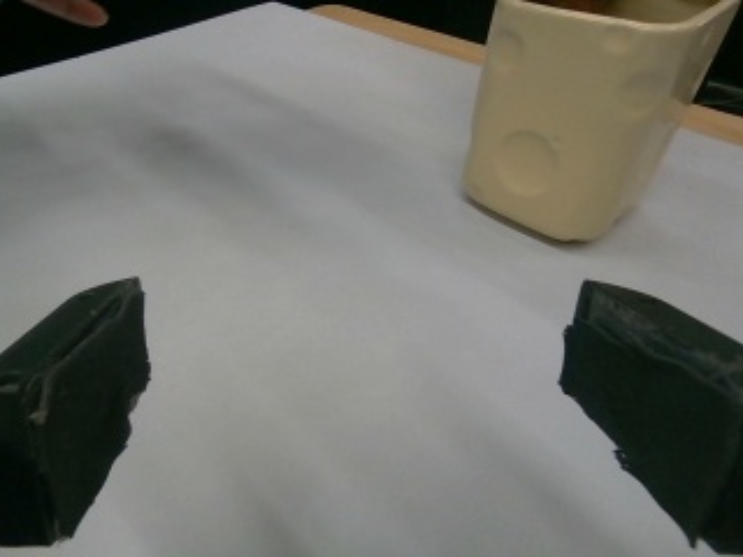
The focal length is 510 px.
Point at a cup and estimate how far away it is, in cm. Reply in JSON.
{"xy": [590, 110], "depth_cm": 21.2}
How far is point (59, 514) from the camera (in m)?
0.065
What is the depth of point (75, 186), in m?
0.325
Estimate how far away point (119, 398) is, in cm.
8.1
